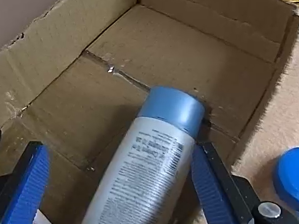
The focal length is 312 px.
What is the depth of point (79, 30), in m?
0.27
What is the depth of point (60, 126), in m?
0.24
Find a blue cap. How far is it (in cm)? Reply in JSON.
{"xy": [171, 110], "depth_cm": 20.2}
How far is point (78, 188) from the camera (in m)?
0.20
